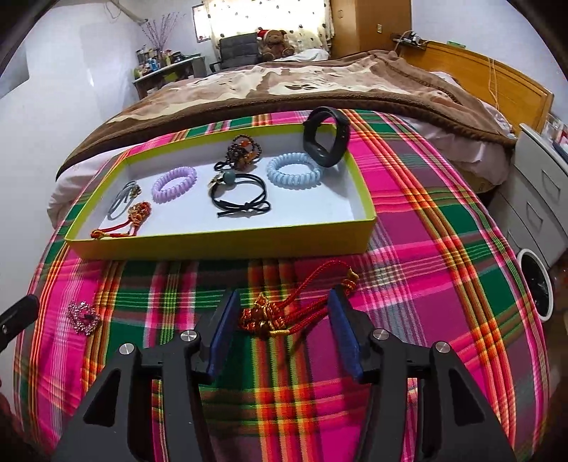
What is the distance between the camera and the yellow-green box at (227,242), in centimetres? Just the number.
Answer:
12.9
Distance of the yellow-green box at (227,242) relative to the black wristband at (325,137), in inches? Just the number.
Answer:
6.4
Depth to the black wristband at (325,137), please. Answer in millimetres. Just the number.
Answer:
215
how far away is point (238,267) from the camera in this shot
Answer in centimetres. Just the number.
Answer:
14.3
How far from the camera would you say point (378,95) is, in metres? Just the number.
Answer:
0.403
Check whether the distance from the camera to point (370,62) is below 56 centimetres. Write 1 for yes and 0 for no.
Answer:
0
